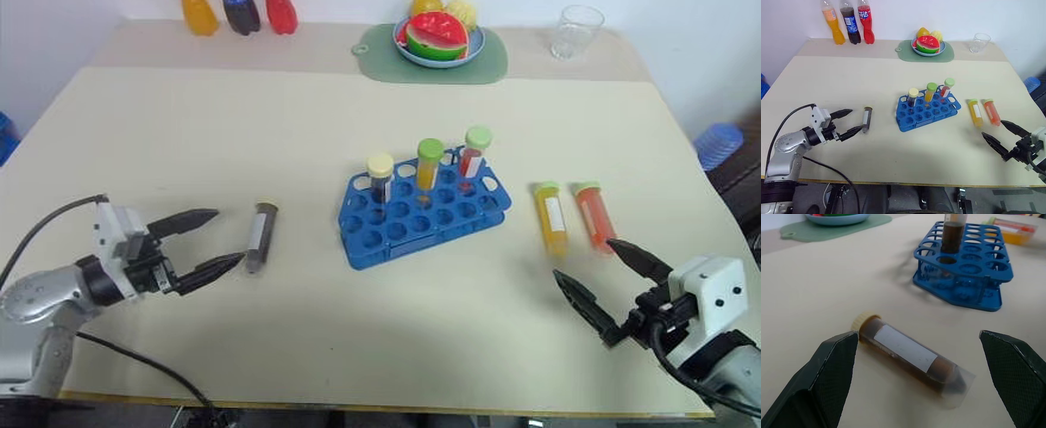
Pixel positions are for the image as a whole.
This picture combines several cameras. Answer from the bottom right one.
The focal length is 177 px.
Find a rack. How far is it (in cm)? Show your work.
Pixel: (964, 263)
Edge pixels: (918, 262), (1012, 270)
Span in the image = sqrt((1012 - 918)^2 + (270 - 262)^2) = 94 px
Actual span ≈ 12.5 cm
Distance = focal length * actual span / span in the image = 177 * 12.5 / 94 = 23.5 cm
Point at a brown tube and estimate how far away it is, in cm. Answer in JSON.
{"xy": [910, 357], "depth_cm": 14.5}
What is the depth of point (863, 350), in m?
0.183
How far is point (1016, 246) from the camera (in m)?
0.410
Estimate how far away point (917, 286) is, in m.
0.280
